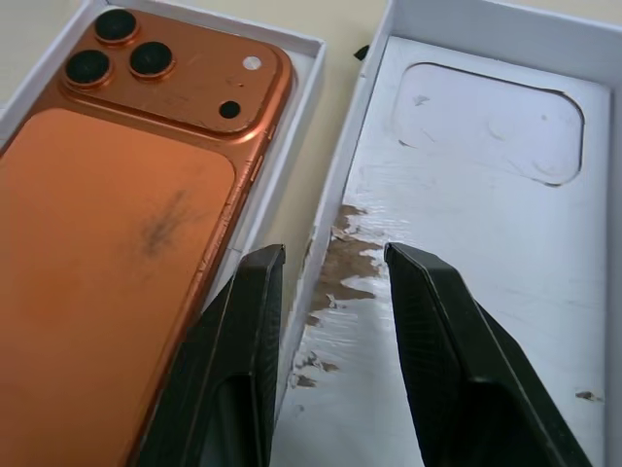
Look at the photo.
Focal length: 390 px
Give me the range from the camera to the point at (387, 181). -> That's 13.2 centimeters.
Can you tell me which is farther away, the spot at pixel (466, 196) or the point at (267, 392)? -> The spot at pixel (466, 196) is further.
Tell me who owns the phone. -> Can't tell from the photo.
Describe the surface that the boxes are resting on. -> They are on a plain, pale cream or beige surface.
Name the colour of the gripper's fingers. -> Black.
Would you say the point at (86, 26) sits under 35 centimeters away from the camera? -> yep
